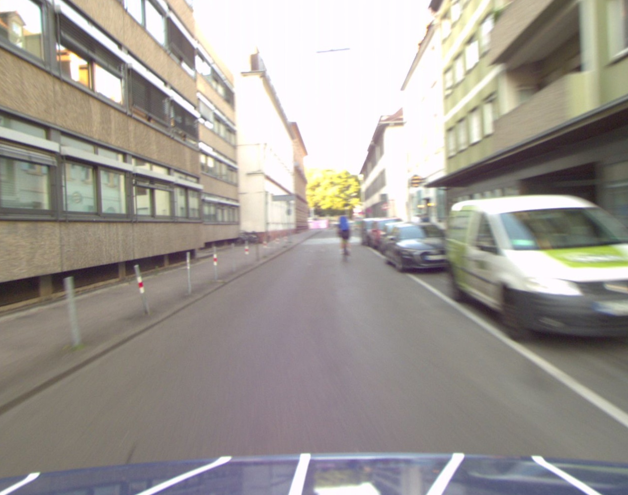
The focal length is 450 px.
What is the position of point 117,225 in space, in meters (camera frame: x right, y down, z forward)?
(-5.18, -0.60, 11.85)

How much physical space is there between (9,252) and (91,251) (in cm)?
268

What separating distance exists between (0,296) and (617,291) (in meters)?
9.52

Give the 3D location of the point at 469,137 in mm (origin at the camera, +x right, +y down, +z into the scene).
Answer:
(6548, -4674, 18894)

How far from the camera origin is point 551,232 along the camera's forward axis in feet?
25.1

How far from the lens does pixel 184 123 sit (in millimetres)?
17396

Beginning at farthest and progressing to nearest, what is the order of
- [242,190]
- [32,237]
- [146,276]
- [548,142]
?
1. [242,190]
2. [146,276]
3. [548,142]
4. [32,237]

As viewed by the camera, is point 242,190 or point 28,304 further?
point 242,190

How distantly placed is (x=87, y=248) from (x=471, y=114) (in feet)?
50.7

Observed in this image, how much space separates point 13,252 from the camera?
8047 millimetres

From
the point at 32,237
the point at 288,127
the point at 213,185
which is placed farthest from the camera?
the point at 288,127

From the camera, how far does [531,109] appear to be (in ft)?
39.2

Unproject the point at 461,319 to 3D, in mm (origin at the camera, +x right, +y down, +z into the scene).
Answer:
(2417, 1164, 7491)

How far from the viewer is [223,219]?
103 feet

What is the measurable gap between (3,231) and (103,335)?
106 inches

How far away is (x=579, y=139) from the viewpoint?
29.8 ft

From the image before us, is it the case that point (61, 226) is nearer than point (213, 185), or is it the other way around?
point (61, 226)

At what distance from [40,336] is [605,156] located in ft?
36.6

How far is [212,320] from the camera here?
327 inches

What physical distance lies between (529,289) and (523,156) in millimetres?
7581

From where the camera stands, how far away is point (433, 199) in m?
26.6

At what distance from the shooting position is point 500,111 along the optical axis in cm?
1541

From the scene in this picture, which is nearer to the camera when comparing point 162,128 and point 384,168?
point 162,128
